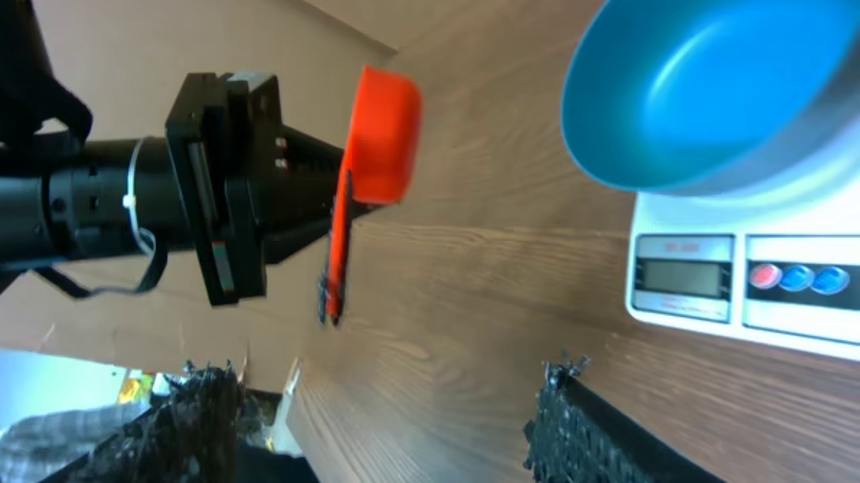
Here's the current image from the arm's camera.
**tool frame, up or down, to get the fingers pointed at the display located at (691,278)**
down

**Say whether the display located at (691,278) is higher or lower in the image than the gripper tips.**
higher

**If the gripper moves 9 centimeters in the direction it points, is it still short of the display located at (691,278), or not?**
yes

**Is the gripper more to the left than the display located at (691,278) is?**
yes

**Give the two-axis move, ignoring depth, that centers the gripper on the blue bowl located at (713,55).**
right by 21.1 centimeters, up by 4.3 centimeters

